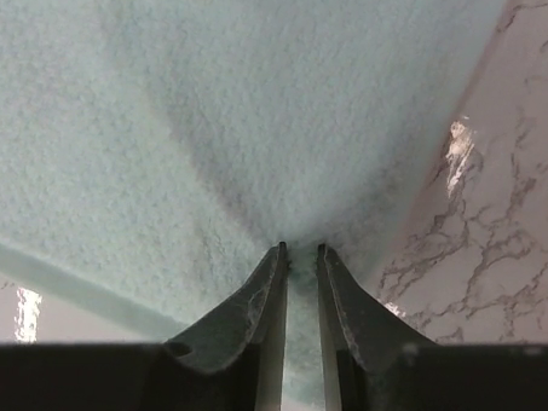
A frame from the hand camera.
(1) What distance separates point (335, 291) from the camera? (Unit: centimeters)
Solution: 10.4 cm
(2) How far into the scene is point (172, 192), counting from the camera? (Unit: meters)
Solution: 0.160 m
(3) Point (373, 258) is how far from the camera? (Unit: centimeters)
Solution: 14.9 cm
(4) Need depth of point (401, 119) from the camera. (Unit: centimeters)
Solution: 13.5 cm
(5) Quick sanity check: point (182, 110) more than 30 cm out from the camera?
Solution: no
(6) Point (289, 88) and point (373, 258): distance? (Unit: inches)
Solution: 2.3 in
